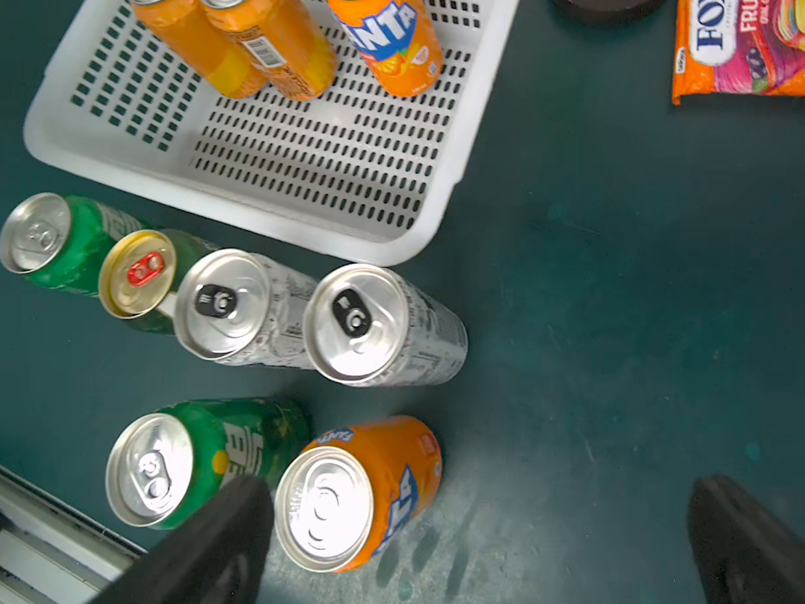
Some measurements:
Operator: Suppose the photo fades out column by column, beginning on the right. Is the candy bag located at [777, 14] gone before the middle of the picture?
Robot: yes
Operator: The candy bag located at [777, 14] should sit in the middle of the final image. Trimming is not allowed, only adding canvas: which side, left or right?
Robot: right
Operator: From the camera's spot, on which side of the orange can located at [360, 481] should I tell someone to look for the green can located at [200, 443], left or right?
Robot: left
